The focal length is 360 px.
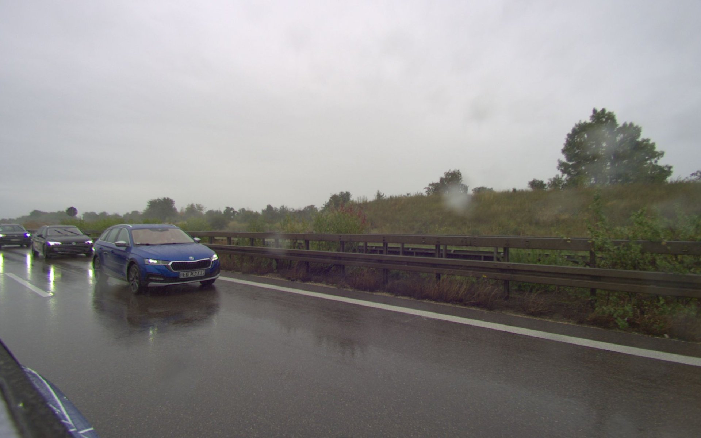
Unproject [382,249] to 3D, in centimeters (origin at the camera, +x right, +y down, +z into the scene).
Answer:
(116, 96, 1145)

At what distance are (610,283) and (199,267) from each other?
7671mm

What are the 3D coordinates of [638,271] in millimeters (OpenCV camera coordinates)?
(4092, 732, 5076)

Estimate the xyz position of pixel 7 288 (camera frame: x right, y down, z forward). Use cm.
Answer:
(-836, 169, 901)

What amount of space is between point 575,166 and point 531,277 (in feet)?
150

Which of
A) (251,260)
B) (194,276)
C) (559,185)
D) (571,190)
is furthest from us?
(559,185)

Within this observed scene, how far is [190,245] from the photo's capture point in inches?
321

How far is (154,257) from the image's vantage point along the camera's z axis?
25.5ft

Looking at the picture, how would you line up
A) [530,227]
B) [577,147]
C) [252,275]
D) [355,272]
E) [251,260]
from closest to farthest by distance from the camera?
[355,272], [252,275], [251,260], [530,227], [577,147]

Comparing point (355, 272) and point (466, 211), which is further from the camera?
point (466, 211)

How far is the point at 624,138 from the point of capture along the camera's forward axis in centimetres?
4084

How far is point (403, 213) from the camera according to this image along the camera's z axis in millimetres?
41410

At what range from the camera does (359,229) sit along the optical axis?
9377mm

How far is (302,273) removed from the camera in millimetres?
9490

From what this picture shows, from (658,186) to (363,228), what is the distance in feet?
105

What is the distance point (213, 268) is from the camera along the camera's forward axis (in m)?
8.25

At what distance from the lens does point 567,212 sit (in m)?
30.1

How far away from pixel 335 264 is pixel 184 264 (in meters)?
3.39

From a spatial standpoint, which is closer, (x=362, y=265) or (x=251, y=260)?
(x=362, y=265)

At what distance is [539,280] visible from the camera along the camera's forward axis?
19.2 ft

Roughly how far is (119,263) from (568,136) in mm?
50568

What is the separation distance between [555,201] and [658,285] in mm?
31515
